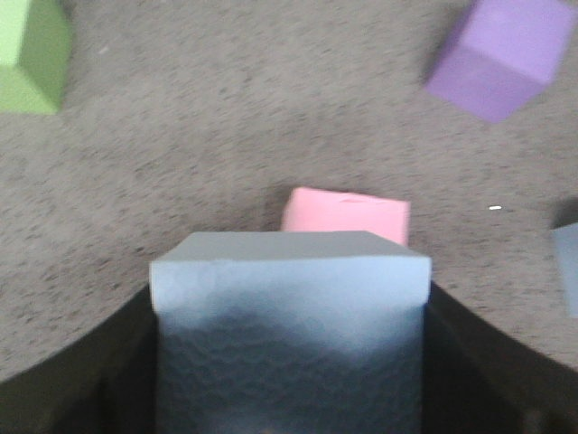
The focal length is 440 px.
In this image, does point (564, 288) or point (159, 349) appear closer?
point (159, 349)

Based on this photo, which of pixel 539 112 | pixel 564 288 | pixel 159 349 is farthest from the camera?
pixel 539 112

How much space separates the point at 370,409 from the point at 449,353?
23 millimetres

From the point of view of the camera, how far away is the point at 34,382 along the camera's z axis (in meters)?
0.07

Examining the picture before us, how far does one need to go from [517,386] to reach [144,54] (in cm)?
31.0

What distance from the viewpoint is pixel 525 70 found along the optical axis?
0.883ft

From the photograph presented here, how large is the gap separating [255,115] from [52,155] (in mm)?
134

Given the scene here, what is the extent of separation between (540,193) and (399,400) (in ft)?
0.90

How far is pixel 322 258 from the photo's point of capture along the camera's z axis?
93 mm

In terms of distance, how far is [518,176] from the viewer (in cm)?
31.8

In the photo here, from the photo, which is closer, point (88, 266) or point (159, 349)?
point (159, 349)

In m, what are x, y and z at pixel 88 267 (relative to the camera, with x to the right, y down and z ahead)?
(-0.124, 0.043, 0.274)

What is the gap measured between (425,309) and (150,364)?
0.188 ft

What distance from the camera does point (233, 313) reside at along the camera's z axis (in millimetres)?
91

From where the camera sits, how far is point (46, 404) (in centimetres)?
6.1

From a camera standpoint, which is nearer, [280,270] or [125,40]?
[280,270]

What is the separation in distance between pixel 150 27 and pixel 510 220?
0.946 feet

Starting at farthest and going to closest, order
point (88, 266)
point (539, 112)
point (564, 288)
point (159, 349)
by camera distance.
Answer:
1. point (539, 112)
2. point (564, 288)
3. point (88, 266)
4. point (159, 349)

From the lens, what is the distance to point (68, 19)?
0.32 meters

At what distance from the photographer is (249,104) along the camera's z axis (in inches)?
12.30

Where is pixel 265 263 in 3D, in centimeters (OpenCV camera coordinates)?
(-0.5, 1.4, 9.1)

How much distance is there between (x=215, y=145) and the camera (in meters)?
0.30

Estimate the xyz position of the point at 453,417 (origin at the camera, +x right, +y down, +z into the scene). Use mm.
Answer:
(30, 40, 81)
